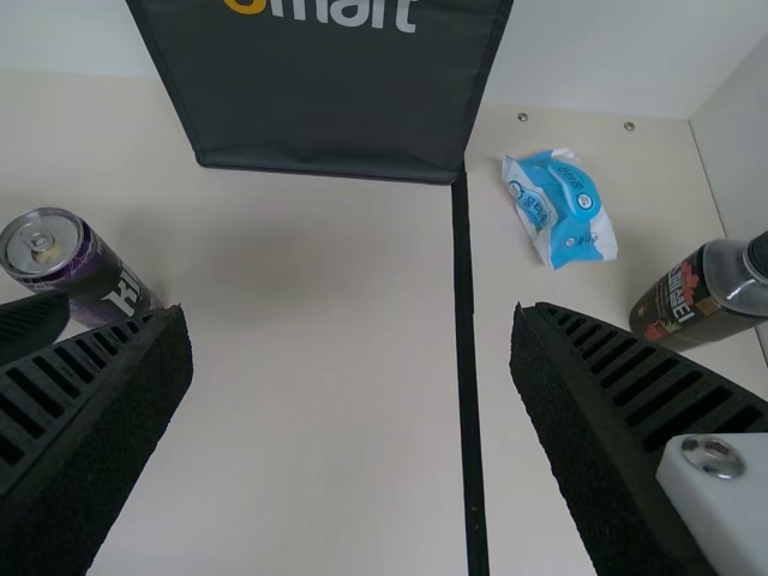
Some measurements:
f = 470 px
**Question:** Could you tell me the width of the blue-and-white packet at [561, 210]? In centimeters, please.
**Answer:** 8.1 cm

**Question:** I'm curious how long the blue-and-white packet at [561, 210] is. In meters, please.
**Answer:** 0.129 m

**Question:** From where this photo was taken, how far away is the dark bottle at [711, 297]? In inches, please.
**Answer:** 14.5 in

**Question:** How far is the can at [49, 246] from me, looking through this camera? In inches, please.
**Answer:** 12.2 in

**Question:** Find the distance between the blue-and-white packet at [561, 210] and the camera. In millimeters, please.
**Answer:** 465 mm

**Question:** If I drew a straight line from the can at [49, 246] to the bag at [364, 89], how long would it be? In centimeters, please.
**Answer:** 28.1 cm

